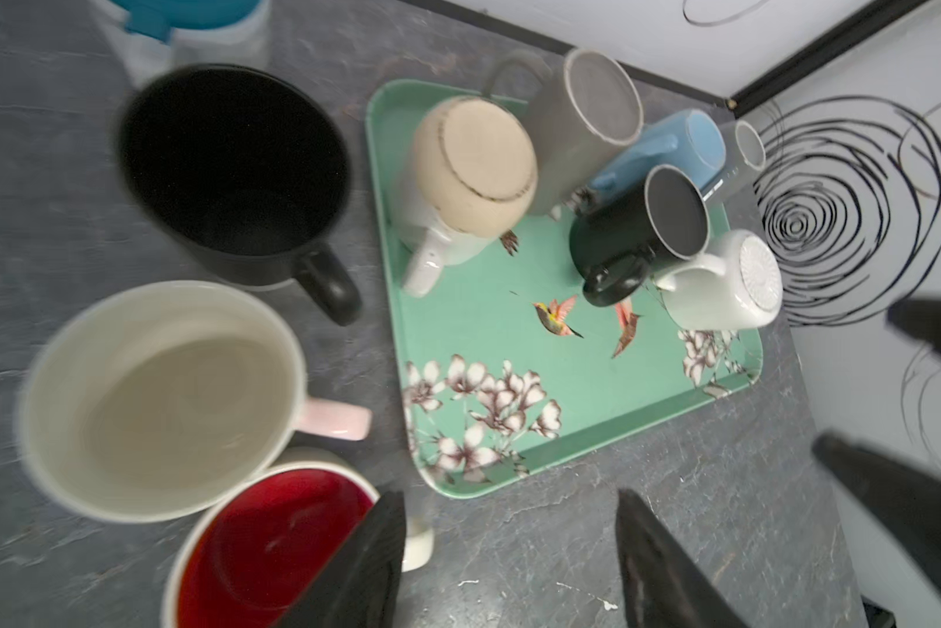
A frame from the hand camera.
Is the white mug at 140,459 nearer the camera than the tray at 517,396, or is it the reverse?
The white mug is closer to the camera.
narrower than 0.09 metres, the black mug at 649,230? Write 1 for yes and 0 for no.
1
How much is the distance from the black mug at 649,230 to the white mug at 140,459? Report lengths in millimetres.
About 317 millimetres.
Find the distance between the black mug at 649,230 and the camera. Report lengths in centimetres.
Maybe 30.9 centimetres.
